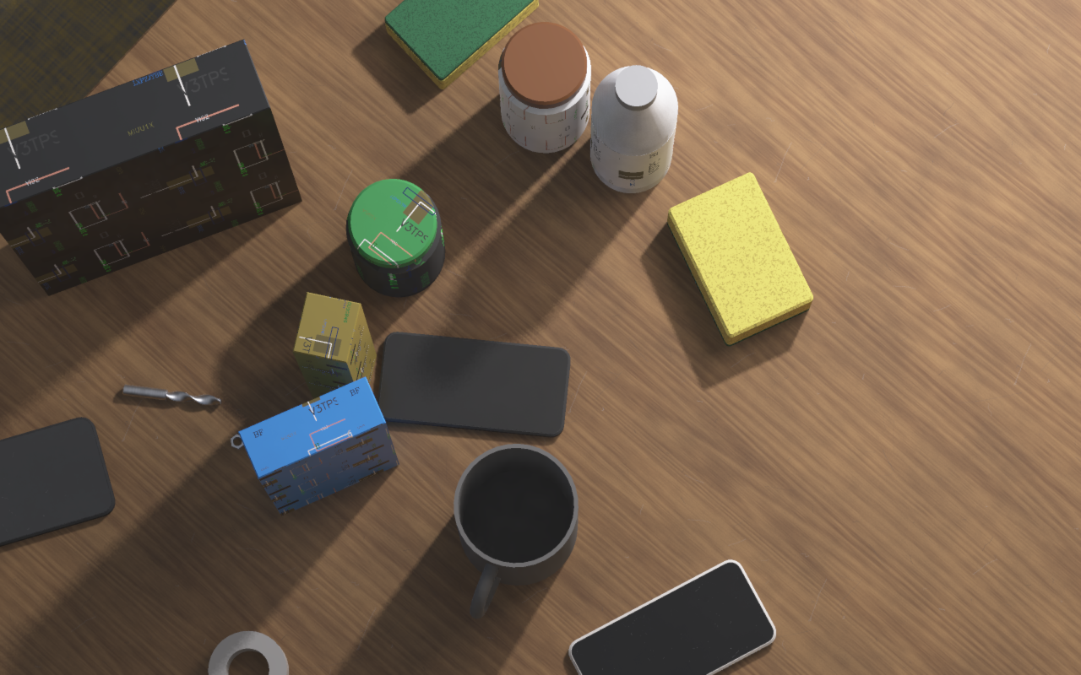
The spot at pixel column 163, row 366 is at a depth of 2.45 m.
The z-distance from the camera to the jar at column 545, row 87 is 2.34 m.
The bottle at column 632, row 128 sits 2.32 m from the camera.
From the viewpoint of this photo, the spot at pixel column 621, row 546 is 2.42 m away.
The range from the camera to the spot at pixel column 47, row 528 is 2.42 m.
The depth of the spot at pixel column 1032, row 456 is 2.43 m.
